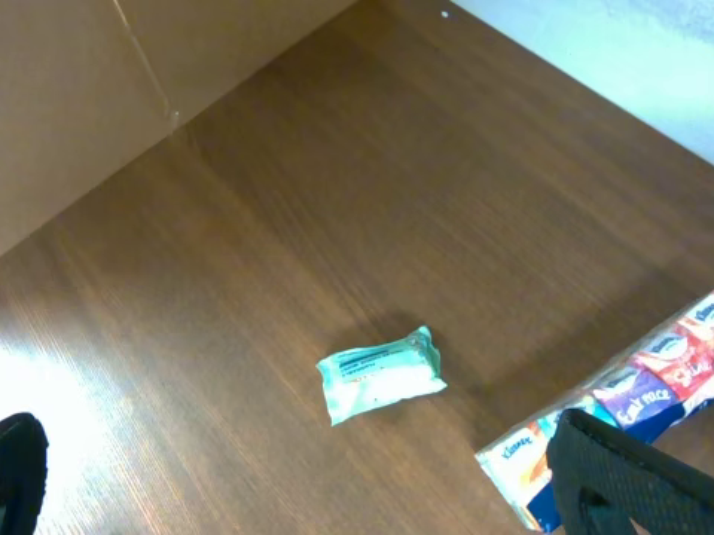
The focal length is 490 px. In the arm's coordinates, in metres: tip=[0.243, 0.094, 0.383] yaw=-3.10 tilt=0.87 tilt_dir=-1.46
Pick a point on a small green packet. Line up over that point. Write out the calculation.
Small green packet: at (377, 376)
Where the gripper would land: (350, 472)
Offset right in the image ≈ 0.026 m
Offset up in the image ≈ 0.083 m
Image right, in the arm's axes = (cos(yaw), sin(yaw)) = (cos(-3.10), sin(-3.10)) = (-0.999, -0.042)
Image up, in the arm's axes = (-sin(yaw), cos(yaw)) = (0.042, -0.999)
Move = offset right · image right + offset up · image up = 0.026 · (-0.999, -0.042) + 0.083 · (0.042, -0.999) = (-0.022, -0.084) m
Goal = tip + move = (0.243, 0.094) + (-0.022, -0.084) = (0.221, 0.010) m
Distance to move = √((-0.022)² + (-0.084)²) = 0.087 m
Lined up before moving (within 0.02 m)? 0.087 ≥ 0.02, so no
